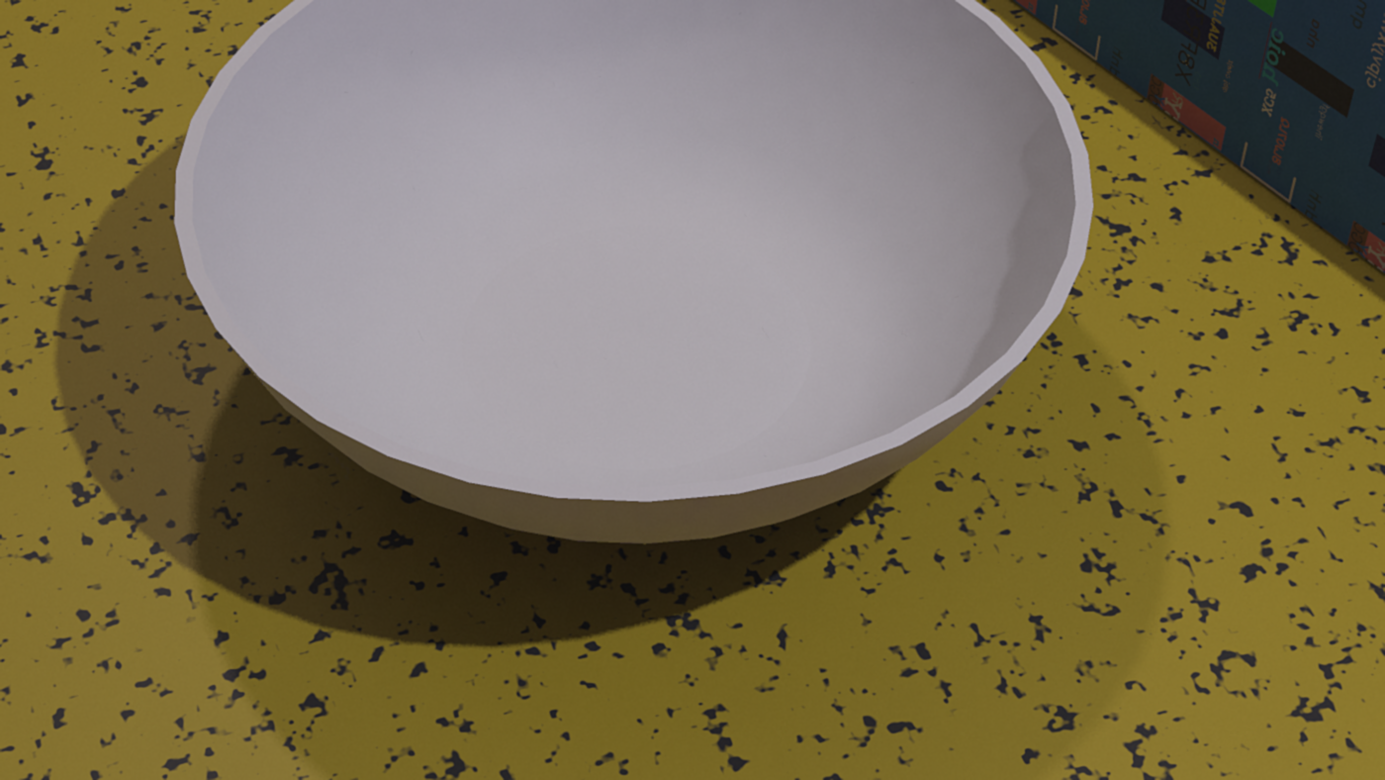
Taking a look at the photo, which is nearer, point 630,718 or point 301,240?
point 630,718

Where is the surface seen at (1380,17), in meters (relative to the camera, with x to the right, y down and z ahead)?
(0.129, -0.070, 0.459)

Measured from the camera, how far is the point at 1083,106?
0.525 meters

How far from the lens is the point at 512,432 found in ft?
1.477

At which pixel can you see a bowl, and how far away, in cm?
(633, 244), 48.7 cm

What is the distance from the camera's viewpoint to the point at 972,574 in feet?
1.420

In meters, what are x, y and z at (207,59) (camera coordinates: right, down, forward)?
(-0.105, -0.072, 0.533)

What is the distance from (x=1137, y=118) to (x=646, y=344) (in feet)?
0.418

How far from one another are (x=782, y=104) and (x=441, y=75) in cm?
6.8

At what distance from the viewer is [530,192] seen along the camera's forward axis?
0.493m

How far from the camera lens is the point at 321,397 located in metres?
0.429

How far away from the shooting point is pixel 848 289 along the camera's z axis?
47.6 centimetres

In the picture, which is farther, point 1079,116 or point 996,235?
point 1079,116

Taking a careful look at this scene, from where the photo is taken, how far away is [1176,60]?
0.513 metres

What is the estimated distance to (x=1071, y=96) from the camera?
0.527 metres

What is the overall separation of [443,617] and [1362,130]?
0.661 feet

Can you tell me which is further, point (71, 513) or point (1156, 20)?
point (1156, 20)

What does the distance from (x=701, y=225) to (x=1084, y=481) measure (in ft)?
0.313
